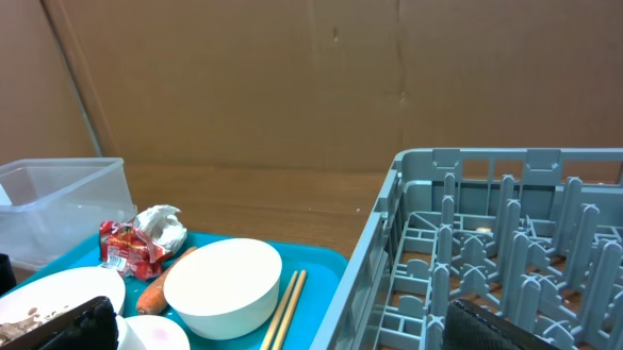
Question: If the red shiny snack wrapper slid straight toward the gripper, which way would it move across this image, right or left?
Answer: Right.

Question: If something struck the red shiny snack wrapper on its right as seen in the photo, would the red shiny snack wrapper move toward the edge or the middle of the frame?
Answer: The edge.

